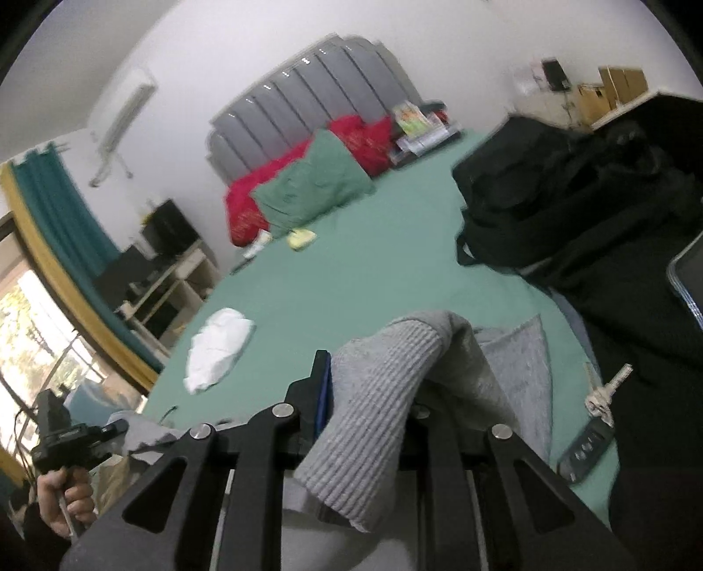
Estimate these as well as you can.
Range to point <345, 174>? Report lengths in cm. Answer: 98 centimetres.
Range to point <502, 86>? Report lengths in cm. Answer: 117 centimetres.
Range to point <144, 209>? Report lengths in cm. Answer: 167 centimetres.
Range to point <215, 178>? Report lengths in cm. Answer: 168 centimetres.
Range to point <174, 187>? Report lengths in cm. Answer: 170 centimetres.
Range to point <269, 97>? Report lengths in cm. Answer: 132 centimetres.
